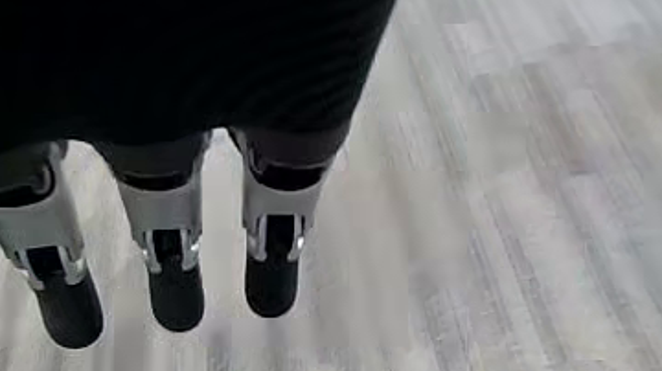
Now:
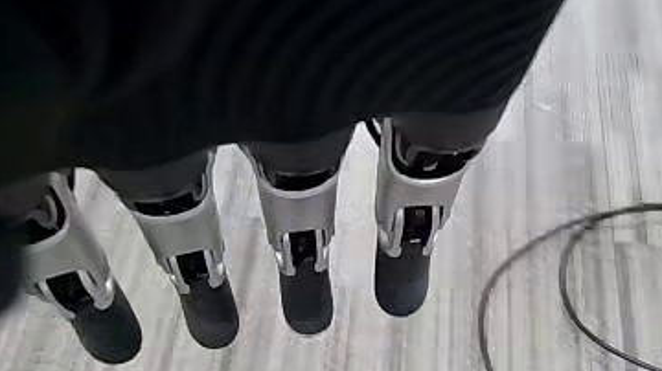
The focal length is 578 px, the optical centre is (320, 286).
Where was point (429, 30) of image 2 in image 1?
on the gripper
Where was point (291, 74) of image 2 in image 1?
on the gripper
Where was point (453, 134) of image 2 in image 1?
on the gripper
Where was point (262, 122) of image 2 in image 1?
on the gripper
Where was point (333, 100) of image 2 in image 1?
on the gripper
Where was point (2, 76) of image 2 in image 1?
on the gripper
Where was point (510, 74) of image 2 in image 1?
on the gripper
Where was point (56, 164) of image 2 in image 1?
on the gripper
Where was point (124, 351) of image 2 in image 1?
on the gripper
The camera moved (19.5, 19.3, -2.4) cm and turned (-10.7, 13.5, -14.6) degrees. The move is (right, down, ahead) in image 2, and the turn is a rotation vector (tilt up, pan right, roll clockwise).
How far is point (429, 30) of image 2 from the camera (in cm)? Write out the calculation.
Same point in image 1: it moves with the camera, so can't triangulate
Depth by eye ≈ 6.4 cm
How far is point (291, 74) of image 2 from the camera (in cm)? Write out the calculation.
Same point in image 1: it moves with the camera, so can't triangulate
Depth by eye ≈ 6.5 cm
